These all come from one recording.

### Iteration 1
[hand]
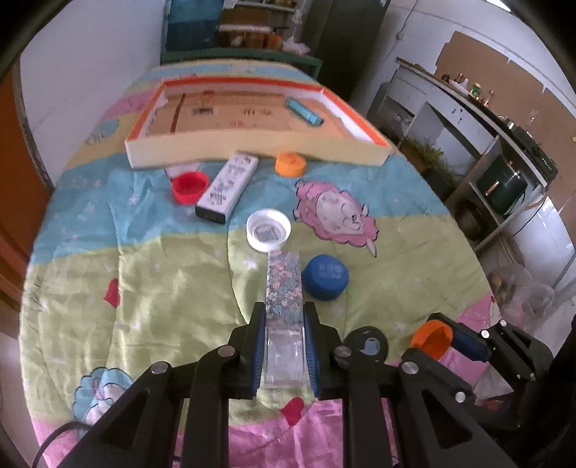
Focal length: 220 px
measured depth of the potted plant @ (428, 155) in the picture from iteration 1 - 1085 millimeters.
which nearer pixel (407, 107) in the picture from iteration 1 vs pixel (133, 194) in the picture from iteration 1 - Pixel (133, 194) in the picture from iteration 1.

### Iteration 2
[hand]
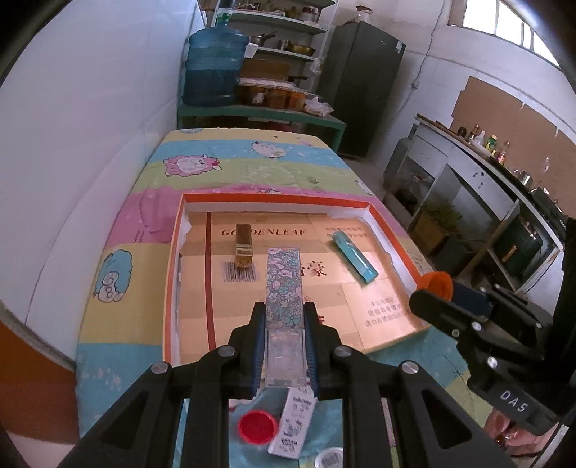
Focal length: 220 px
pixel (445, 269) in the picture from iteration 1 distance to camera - 190 millimeters.
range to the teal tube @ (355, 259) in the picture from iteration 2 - 276 millimeters.
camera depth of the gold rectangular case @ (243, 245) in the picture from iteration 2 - 235 millimeters.
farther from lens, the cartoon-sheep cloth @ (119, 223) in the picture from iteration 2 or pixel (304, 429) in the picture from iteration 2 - The cartoon-sheep cloth @ (119, 223) in the picture from iteration 2.
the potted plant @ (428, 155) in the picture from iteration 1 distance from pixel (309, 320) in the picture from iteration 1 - 1479 millimeters.
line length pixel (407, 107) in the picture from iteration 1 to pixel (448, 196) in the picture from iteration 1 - 634 millimeters.
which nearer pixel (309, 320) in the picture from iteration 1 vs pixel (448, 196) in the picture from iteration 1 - Pixel (309, 320) in the picture from iteration 1.
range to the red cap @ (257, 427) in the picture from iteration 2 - 133 millimeters.
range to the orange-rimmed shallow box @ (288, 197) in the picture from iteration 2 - 313 millimeters.
